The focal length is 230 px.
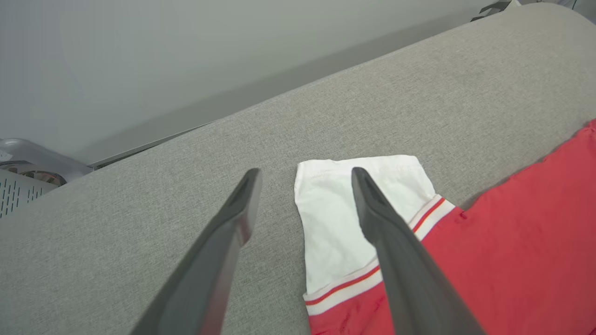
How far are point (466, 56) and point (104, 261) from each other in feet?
1.654

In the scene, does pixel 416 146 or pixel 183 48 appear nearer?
pixel 416 146

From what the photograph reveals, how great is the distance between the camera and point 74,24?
26.3 centimetres

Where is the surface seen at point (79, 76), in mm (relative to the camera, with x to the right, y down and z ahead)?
(-329, -124, 323)

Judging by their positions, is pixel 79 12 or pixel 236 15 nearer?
pixel 79 12

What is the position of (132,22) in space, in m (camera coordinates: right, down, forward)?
(-0.222, -0.183, 0.291)

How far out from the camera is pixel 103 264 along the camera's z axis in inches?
7.75

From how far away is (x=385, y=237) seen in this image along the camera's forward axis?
7.0cm

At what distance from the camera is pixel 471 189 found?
0.231 m

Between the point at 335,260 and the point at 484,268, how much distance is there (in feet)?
0.454

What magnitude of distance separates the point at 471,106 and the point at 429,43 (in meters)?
0.135

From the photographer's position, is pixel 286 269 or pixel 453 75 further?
pixel 453 75

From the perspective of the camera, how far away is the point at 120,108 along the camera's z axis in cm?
40.6

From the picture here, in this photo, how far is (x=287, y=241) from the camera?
8.10 inches

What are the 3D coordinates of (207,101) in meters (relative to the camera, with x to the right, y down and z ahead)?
(-0.194, -0.123, 0.479)

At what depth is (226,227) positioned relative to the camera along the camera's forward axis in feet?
0.237

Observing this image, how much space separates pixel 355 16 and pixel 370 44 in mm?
103

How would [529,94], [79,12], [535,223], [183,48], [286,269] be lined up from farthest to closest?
[183,48], [529,94], [79,12], [535,223], [286,269]

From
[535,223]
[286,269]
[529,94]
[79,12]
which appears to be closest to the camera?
[286,269]

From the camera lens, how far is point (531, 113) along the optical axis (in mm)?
276

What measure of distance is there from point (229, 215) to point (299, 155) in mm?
170

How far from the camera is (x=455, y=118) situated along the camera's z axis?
267 millimetres

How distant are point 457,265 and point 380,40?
19.36 inches
